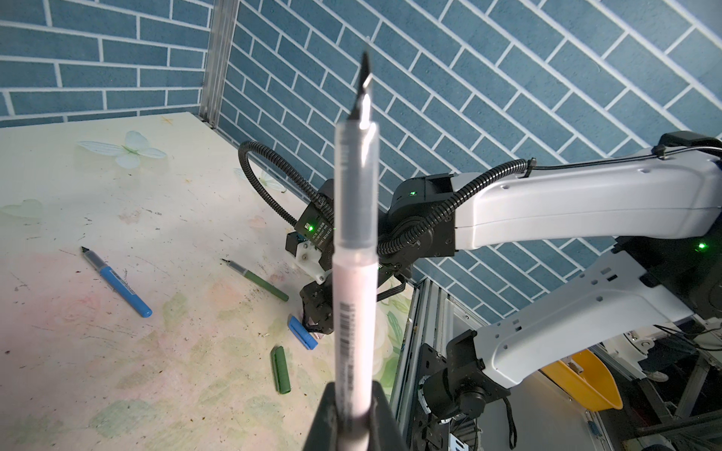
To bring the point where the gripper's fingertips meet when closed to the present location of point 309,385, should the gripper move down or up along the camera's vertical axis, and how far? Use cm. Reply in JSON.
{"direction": "down", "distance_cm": 13.5}

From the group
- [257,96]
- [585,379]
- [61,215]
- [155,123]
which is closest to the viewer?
[61,215]

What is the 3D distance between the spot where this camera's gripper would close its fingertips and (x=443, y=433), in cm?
41.6

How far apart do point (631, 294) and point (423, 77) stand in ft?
1.482

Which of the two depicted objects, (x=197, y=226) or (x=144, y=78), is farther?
(x=144, y=78)

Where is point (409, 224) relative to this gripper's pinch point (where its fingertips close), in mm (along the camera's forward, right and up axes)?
(141, 55, 69)

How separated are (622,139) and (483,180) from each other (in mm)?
432

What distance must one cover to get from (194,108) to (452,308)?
831mm

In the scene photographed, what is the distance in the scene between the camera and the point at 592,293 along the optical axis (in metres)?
0.265

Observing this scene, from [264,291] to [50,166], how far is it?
35.5cm

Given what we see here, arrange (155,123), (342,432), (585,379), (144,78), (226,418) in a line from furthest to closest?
(585,379) → (155,123) → (144,78) → (226,418) → (342,432)

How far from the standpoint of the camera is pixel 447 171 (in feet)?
1.824

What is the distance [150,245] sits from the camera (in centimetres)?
37.6

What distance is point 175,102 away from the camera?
1.965 feet

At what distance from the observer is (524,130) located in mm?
477

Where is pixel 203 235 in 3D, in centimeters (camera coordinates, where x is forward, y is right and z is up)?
(43.0, -25.2, 1.8)

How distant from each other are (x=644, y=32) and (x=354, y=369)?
621mm

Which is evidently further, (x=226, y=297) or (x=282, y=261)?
(x=282, y=261)

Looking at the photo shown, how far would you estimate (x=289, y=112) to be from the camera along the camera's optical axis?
62.2 cm

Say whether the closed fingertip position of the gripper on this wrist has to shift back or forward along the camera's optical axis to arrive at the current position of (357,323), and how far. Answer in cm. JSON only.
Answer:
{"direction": "back", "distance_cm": 2.6}

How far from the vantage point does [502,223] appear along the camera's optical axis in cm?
22.3

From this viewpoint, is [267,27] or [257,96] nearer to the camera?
[267,27]

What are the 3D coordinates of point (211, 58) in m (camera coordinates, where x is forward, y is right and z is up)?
(0.601, -0.332, 0.418)

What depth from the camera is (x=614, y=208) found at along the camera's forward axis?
0.656 ft

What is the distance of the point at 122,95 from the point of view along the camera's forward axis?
1.614 feet

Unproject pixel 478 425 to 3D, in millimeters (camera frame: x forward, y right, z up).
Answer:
(467, 237, -308)

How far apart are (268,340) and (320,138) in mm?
455
